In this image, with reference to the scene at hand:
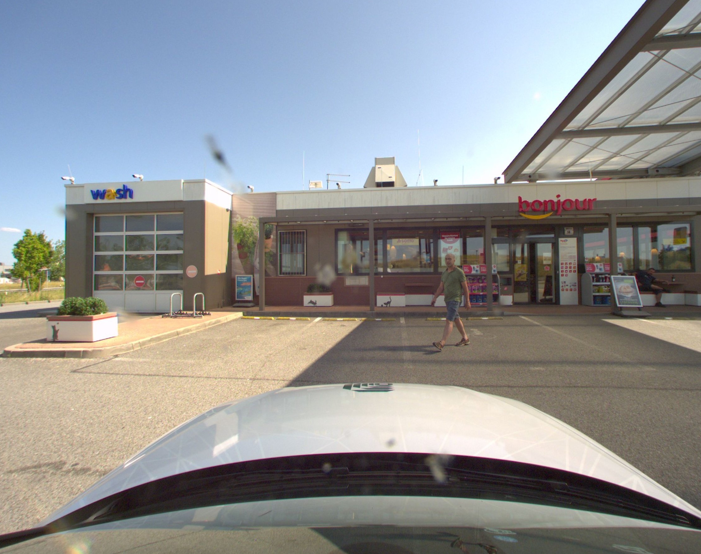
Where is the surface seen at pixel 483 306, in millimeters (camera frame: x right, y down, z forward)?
(4591, 991, 10321)

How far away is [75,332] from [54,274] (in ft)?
308

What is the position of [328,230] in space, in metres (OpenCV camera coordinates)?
(-0.82, -1.78, 11.63)

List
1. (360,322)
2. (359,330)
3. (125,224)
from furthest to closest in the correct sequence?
(125,224), (360,322), (359,330)

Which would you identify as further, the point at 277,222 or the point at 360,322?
the point at 277,222

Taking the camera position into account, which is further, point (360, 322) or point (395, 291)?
point (395, 291)

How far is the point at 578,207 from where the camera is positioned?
8848 millimetres

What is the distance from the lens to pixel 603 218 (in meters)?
10.2

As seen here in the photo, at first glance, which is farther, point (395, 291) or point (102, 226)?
point (102, 226)

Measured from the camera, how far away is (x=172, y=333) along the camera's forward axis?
6.92 meters

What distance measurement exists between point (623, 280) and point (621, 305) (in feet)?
2.56

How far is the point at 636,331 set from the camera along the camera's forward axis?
6.51 meters

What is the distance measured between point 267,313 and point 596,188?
481 inches

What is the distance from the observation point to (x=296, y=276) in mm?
11709

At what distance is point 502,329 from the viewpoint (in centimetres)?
708

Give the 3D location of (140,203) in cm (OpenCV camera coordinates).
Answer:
(-718, -250, 1067)

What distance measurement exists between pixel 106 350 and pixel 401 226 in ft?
29.4

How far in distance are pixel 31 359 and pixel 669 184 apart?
17679 millimetres

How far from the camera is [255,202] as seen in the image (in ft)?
39.2

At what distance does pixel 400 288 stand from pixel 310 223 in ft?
13.8

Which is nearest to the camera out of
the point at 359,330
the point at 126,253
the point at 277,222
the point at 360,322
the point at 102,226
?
the point at 359,330

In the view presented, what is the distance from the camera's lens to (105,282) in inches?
491

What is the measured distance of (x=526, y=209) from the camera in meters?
10.6
